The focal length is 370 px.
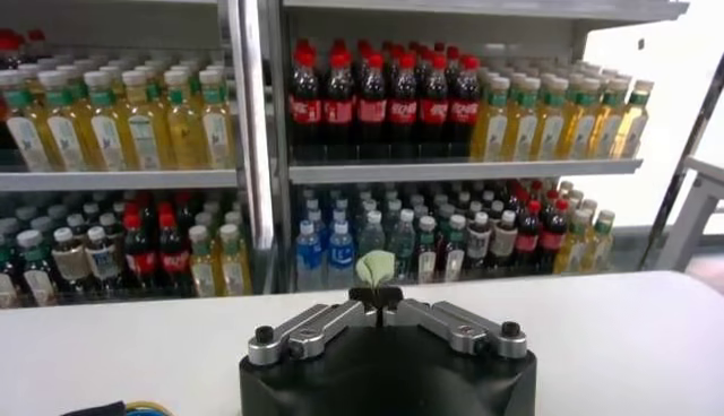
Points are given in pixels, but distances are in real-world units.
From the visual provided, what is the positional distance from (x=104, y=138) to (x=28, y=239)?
30.5 cm

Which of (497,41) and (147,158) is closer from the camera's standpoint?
(147,158)

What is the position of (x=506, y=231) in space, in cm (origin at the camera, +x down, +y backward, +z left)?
(5.5, -95.0, -36.0)

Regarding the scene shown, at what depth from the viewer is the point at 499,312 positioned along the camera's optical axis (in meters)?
0.33

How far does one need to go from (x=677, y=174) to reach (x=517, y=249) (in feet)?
1.29

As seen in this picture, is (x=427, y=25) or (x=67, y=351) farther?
(x=427, y=25)

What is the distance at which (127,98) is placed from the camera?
760mm

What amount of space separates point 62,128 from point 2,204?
38.9 centimetres

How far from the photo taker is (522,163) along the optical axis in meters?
0.88

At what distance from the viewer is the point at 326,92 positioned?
31.13 inches

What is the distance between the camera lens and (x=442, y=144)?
868mm

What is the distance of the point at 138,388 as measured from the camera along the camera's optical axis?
0.795ft

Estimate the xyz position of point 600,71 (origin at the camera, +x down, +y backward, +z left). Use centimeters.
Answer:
(-38.0, -101.4, -64.6)

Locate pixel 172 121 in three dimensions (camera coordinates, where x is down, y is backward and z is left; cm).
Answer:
(-18.3, -76.5, 40.3)

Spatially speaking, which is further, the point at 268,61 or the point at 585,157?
the point at 585,157

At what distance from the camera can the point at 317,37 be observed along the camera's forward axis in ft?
3.33

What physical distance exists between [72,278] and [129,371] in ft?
2.55

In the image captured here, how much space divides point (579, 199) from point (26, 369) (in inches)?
46.81

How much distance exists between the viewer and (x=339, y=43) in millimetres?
913

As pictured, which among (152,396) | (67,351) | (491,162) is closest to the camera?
(152,396)

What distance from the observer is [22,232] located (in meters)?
0.87

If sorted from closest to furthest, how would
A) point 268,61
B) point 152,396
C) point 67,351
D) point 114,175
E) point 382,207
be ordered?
point 152,396
point 67,351
point 268,61
point 114,175
point 382,207

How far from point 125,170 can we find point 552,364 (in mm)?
853
